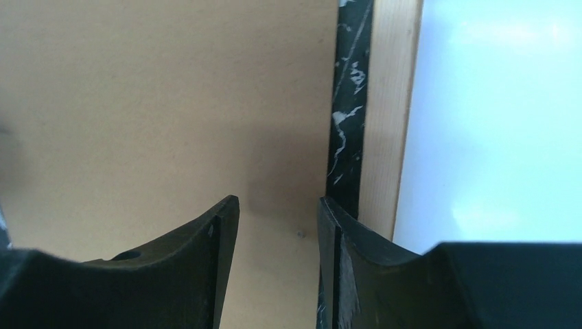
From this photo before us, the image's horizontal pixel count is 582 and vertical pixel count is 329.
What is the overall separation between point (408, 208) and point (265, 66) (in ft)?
0.311

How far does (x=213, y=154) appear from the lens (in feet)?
0.558

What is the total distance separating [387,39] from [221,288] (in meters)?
0.115

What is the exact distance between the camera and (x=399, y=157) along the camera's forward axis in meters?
0.123

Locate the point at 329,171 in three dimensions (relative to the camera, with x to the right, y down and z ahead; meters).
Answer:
(0.019, 0.002, 0.148)

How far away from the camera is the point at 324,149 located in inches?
5.67

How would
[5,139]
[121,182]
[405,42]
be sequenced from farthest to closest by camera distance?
[5,139] > [121,182] > [405,42]

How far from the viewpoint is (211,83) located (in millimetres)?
158

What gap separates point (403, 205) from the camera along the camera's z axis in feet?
0.442

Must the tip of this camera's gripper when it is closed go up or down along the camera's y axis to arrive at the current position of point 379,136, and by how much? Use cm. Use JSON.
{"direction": "up", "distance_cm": 3.1}

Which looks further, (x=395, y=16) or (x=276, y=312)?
(x=276, y=312)

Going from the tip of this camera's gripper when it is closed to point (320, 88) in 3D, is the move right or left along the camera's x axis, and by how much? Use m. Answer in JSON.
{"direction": "right", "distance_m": 0.021}

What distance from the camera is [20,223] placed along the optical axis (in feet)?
0.896

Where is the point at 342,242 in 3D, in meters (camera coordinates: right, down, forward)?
(0.015, 0.022, 0.086)

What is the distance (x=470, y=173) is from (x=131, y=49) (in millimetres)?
186

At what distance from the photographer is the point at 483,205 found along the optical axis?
4.83 inches

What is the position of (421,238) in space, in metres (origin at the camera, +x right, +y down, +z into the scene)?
(0.060, 0.033, 0.136)

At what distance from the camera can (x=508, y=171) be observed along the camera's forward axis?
11.5cm

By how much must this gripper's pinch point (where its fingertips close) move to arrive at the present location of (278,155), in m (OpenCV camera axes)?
(0.001, -0.024, 0.005)

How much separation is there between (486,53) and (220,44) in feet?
0.383

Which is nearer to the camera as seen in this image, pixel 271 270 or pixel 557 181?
pixel 557 181

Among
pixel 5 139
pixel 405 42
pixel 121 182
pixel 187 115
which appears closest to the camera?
pixel 405 42

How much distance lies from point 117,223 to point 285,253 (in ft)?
0.446

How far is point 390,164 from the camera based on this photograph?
0.413ft

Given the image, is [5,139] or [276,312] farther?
[5,139]

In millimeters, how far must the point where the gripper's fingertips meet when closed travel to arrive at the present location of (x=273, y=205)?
14

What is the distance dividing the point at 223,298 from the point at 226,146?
0.081 metres
